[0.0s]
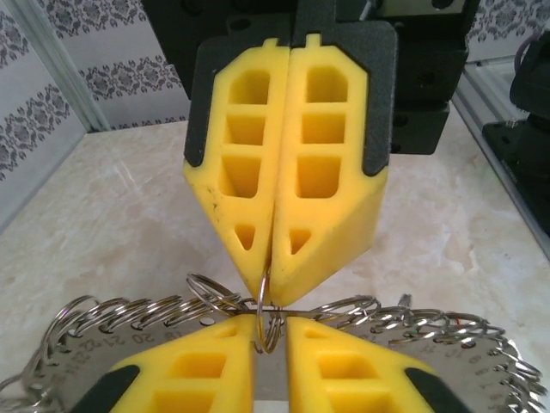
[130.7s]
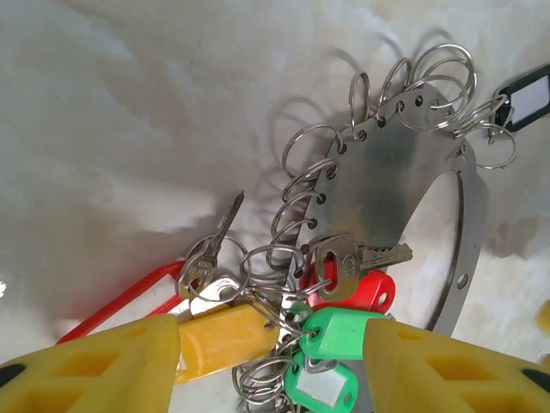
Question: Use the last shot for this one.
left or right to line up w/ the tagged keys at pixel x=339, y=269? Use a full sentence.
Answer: In the photo, the tagged keys at pixel x=339, y=269 is found to the right of the gripper.

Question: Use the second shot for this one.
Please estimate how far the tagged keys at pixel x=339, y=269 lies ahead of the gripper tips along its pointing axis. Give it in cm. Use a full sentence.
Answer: The approach depth from the fingertips to the tagged keys at pixel x=339, y=269 is about 3.7 cm.

